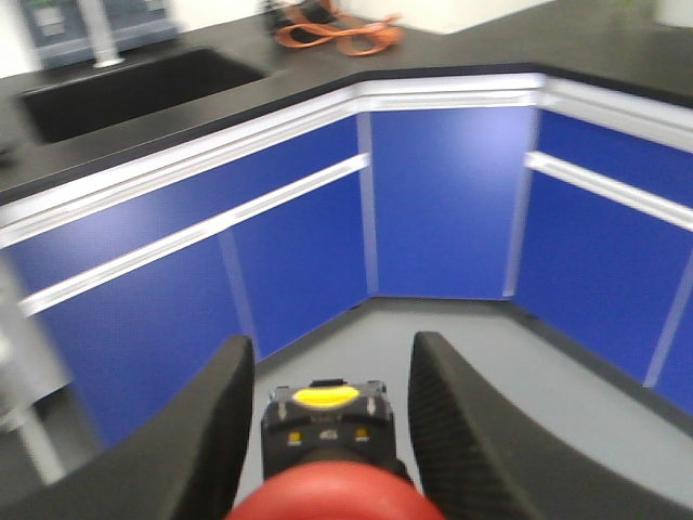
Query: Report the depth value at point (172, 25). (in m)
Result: Approx. 1.54 meters
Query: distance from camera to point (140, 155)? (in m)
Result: Approx. 0.98 meters
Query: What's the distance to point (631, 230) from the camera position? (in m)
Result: Approx. 1.12 meters
